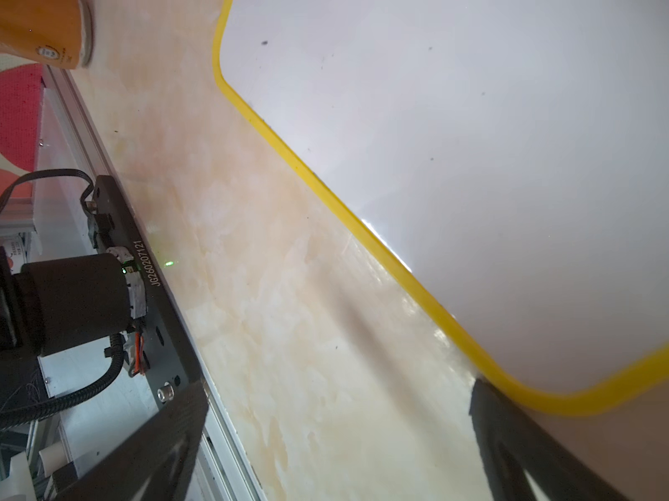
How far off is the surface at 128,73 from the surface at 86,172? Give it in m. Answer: 0.134 m
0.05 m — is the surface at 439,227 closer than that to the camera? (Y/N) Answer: N
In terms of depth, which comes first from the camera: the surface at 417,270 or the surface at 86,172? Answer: The surface at 417,270
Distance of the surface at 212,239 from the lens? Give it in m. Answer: 0.176 m
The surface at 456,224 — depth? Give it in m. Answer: 0.096 m
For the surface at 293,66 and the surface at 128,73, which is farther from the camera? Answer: The surface at 128,73
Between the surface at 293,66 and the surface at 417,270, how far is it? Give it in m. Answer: 0.099 m
